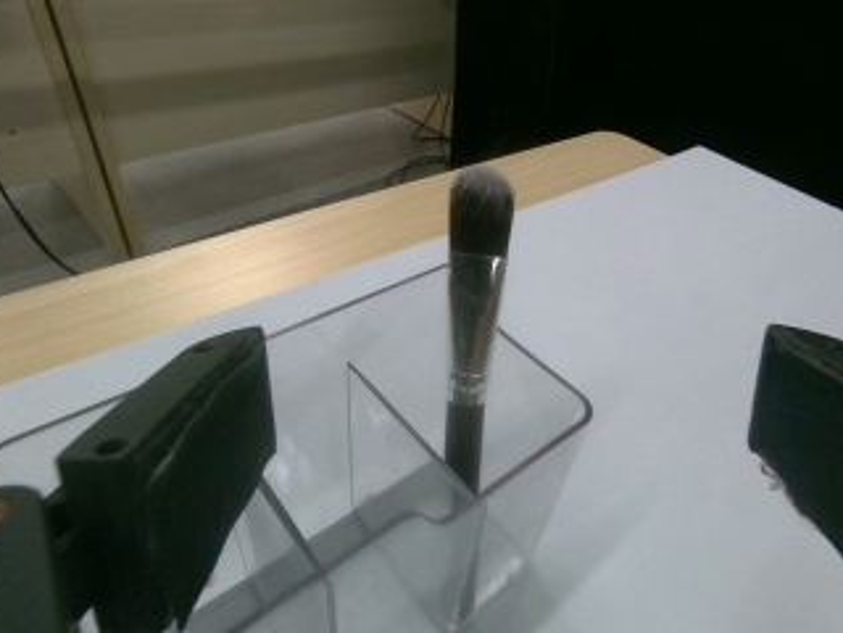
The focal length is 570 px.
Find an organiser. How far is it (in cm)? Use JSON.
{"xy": [367, 549], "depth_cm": 10.6}
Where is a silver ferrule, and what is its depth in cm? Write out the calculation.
Position in the image: (478, 270)
Endpoints: (461, 401), (478, 257)
Size in the image = √((478 - 461)² + (401 - 257)²) = 145 px
Real size ≈ 4.3 cm
Distance = focal length × real size / size in the image = 570 × 4.3 / 145 = 16.9 cm
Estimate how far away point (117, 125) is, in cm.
119.8
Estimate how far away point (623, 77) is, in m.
1.175
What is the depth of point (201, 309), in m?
0.322
